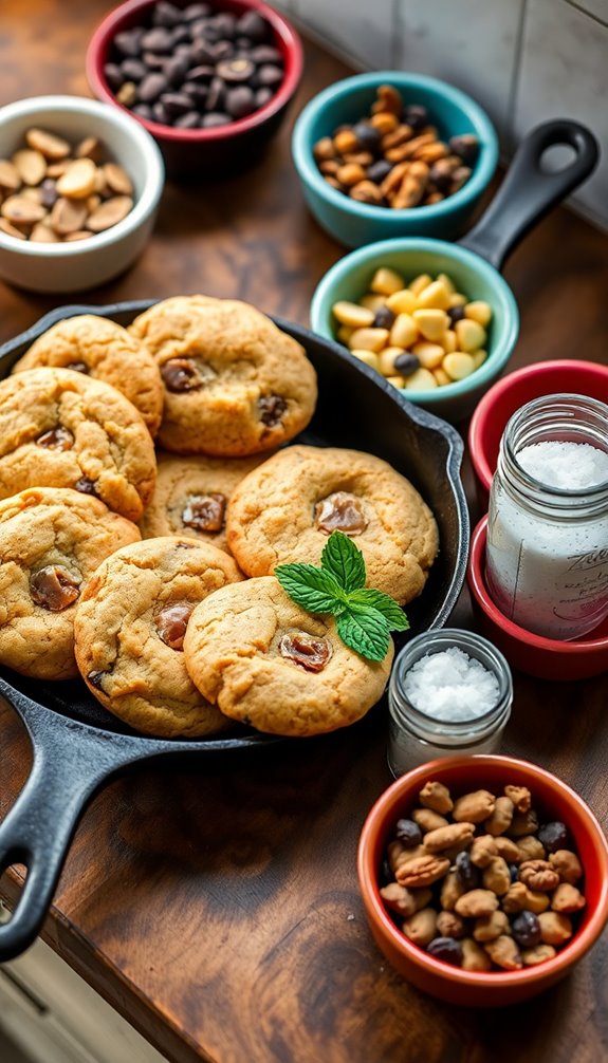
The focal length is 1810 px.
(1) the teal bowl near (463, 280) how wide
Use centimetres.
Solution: 8.9 cm
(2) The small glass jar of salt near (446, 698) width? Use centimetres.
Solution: 4.8 cm
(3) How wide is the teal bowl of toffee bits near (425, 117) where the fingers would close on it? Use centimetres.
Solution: 10.0 cm
